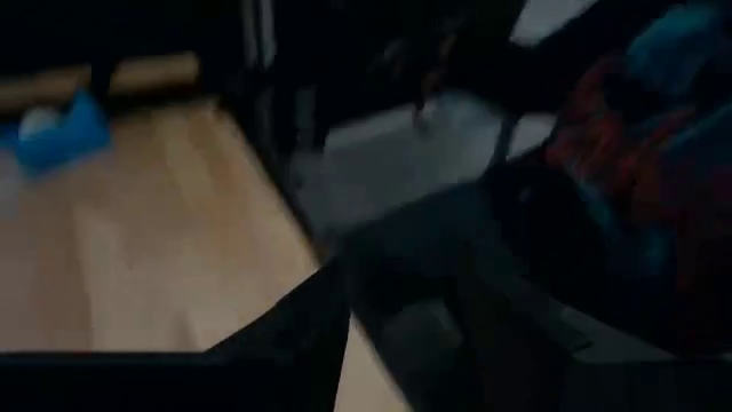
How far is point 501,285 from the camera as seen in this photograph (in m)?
0.084

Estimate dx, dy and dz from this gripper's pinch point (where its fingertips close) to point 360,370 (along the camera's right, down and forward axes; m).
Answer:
(-0.019, 0.150, 0.279)

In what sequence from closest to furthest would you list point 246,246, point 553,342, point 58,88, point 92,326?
point 553,342 → point 92,326 → point 246,246 → point 58,88

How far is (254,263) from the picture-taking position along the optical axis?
45.9cm

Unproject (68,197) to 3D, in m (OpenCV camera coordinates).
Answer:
(-0.403, -0.016, 0.491)

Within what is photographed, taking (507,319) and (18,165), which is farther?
(18,165)

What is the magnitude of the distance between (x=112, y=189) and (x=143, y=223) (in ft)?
0.276

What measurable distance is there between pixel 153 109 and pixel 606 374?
0.743 m

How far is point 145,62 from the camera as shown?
0.694 m

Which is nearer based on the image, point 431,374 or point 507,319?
point 507,319

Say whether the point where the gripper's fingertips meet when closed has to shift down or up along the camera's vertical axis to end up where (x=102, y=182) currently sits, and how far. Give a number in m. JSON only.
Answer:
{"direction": "up", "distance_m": 0.057}

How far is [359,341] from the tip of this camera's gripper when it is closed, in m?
0.326

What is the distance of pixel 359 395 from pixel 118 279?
0.994 ft

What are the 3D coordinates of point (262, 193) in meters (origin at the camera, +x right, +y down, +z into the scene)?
(-0.154, -0.023, 0.537)

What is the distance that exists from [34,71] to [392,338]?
736 mm

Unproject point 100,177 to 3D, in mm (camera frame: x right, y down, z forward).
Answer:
(-382, -45, 521)

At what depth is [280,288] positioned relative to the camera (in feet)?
1.446

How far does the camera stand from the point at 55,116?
523mm

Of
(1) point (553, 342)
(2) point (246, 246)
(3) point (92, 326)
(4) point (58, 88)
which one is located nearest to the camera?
(1) point (553, 342)

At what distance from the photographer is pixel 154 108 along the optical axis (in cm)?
64.0

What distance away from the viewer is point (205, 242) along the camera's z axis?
0.471 metres

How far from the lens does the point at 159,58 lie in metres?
0.706

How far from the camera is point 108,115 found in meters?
0.605

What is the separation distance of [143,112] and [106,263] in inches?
12.27

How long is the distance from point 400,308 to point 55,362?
0.428 m

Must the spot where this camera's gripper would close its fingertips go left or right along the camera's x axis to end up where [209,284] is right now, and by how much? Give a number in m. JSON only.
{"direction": "left", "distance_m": 0.197}

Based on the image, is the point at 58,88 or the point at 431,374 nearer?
the point at 431,374
